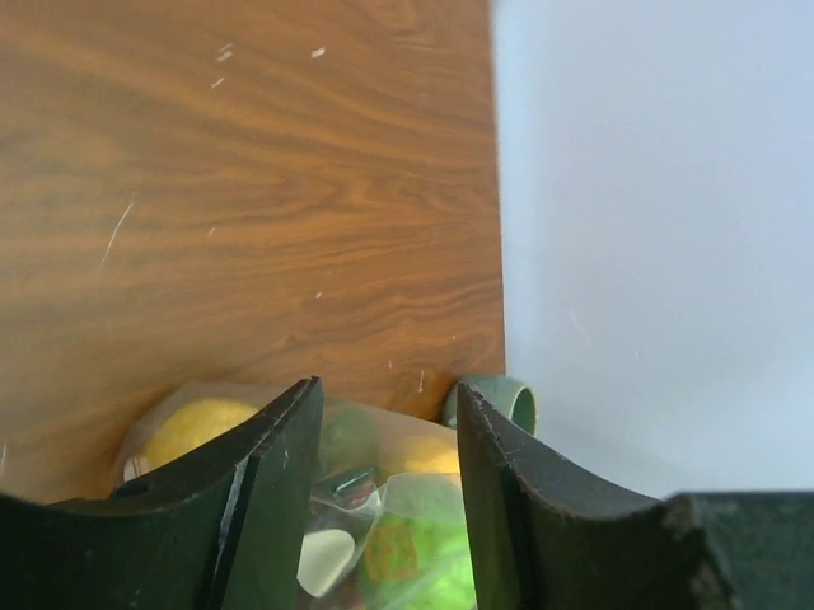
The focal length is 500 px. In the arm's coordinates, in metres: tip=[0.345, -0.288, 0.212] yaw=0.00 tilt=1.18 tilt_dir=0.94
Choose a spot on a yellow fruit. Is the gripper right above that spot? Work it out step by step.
Yellow fruit: pixel (201, 420)
Where the gripper would land: (84, 353)
Offset right in the image ~ 0.052 m
Offset up in the image ~ -0.041 m
Image right, in the arm's axes = (cos(yaw), sin(yaw)) = (cos(0.00), sin(0.00)) = (1.000, 0.000)
Image up, in the arm's axes = (-sin(yaw), cos(yaw)) = (0.000, 1.000)
Move = offset right * image right + offset up * image up = 0.052 * (1.000, 0.000) + (-0.041) * (0.000, 1.000) = (0.052, -0.041) m
New position = tip + move = (0.345, -0.288) + (0.052, -0.041) = (0.397, -0.329) m
Length of the move = sqrt(0.052**2 + (-0.041)**2) = 0.066 m
Lined up (within 0.02 m)? 0.066 >= 0.02, so no
